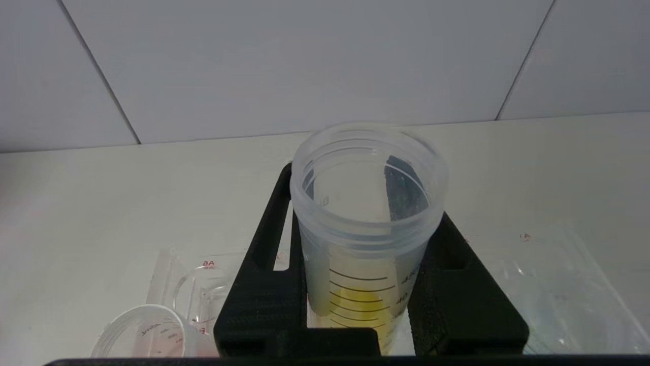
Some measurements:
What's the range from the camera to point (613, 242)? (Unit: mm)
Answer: about 279 millimetres
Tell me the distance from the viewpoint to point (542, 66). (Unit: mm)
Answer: about 328 millimetres
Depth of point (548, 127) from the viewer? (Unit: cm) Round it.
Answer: about 38 centimetres
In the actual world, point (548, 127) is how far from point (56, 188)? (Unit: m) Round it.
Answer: about 0.53 metres
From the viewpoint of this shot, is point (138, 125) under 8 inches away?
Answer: no
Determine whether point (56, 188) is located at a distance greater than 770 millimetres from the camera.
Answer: no
